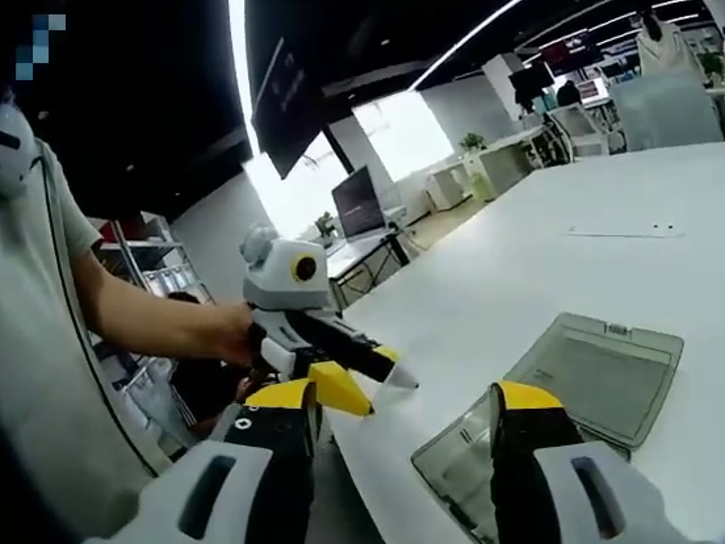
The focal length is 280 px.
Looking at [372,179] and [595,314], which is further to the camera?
[372,179]

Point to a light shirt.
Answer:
[17, 335]

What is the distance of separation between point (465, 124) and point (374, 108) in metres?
1.88

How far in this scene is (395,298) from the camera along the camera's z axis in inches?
27.47

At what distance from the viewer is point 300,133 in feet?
2.80

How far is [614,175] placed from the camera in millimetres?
520

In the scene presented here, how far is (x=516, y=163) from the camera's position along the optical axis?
3.44m

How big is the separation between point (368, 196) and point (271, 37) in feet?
7.60

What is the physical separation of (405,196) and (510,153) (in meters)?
2.02

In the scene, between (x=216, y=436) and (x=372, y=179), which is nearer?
(x=216, y=436)

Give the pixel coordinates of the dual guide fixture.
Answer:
(582, 381)

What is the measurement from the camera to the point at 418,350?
17.80 inches

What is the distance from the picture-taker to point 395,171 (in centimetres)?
474.6

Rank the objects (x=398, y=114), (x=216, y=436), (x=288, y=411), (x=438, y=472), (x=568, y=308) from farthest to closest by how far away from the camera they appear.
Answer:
(x=398, y=114) > (x=568, y=308) > (x=216, y=436) > (x=438, y=472) > (x=288, y=411)

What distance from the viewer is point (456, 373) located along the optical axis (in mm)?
348

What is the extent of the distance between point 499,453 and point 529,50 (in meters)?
6.65

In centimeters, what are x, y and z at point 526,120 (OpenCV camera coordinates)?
(239.5, -228.2, 316.2)

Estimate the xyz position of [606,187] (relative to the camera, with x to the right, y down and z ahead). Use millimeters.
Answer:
(645, -224, 501)

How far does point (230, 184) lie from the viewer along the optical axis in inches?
156.80
